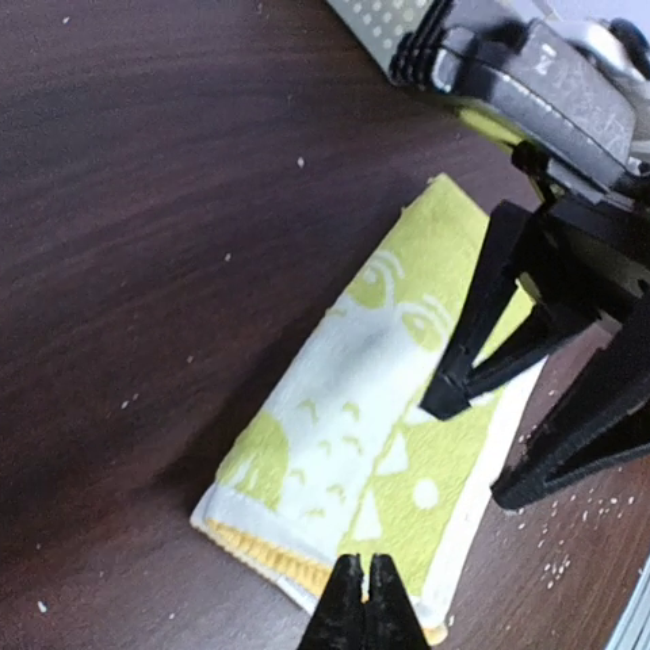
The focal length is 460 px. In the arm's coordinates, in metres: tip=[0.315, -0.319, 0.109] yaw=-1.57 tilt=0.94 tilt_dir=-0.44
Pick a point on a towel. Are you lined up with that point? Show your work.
Towel: at (340, 467)
Spot straight below the gripper: (258, 549)
Offset right in the image ≈ 0.036 m
Offset up in the image ≈ 0.035 m
Image right, in the arm's axes = (cos(yaw), sin(yaw)) = (cos(-1.57), sin(-1.57)) = (0.001, -1.000)
Image up, in the arm's axes = (-sin(yaw), cos(yaw)) = (1.000, 0.001)
Move = offset right · image right + offset up · image up = 0.036 · (0.001, -1.000) + 0.035 · (1.000, 0.001) = (0.035, -0.036) m
Goal = tip + move = (0.315, -0.319) + (0.035, -0.036) = (0.350, -0.355) m
Length of the move = √(0.035² + (-0.036)²) = 0.050 m
Lined up (within 0.02 m)? 0.050 ≥ 0.02, so no
